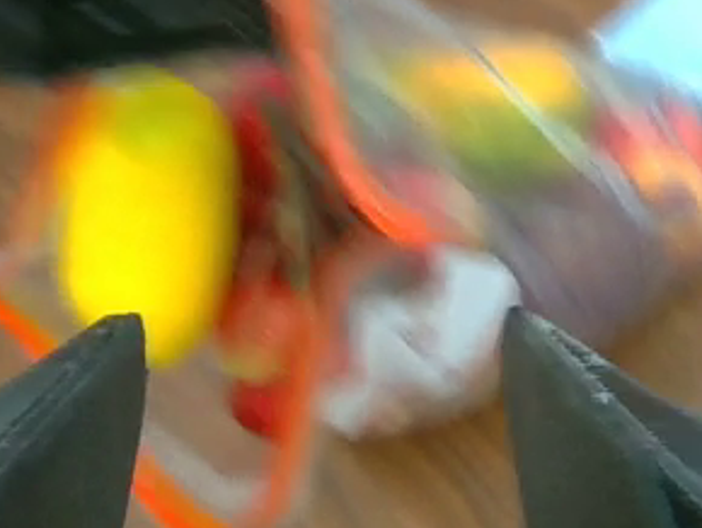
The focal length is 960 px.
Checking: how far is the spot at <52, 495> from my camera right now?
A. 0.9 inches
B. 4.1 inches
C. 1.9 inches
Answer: B
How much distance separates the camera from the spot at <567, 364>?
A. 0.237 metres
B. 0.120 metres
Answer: B
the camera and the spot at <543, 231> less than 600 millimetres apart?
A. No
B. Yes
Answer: B
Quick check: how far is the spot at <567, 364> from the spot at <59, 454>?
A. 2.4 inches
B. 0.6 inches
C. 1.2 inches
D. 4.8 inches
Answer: A
